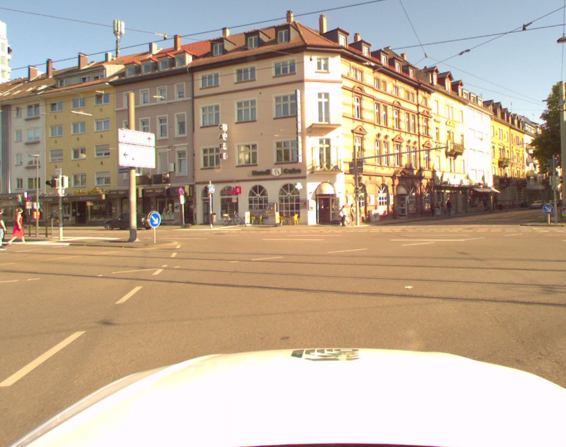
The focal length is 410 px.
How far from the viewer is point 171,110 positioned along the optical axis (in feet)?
131

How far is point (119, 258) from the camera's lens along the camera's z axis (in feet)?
42.6

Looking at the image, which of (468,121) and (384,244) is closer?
(384,244)

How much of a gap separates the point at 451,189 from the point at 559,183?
80.7 feet

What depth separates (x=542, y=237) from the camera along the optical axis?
47.7 feet

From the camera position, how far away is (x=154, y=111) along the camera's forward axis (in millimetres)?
40716

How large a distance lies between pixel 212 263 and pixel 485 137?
5841 cm

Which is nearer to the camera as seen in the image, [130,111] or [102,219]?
[130,111]

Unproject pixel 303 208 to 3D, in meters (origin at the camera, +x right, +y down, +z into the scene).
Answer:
(1.84, -1.30, 33.87)

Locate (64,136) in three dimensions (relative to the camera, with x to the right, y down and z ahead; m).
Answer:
(-23.43, -9.40, 46.77)

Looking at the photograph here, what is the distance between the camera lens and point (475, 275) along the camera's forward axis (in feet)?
25.3

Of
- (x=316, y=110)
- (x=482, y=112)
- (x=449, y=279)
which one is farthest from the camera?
(x=482, y=112)

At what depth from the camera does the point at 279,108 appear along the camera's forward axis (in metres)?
35.1

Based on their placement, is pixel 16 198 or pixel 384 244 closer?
pixel 384 244

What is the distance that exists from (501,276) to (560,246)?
226 inches

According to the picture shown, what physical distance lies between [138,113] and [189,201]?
1039 centimetres

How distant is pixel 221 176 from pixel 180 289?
30.7 m

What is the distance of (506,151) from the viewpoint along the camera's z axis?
67.5m

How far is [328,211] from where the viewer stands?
119 feet

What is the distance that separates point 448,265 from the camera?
907cm

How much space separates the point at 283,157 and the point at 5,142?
120 feet

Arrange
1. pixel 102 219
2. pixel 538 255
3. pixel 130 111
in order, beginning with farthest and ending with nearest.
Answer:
1. pixel 102 219
2. pixel 130 111
3. pixel 538 255

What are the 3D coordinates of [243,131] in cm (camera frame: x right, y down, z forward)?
(-335, -805, 3620)
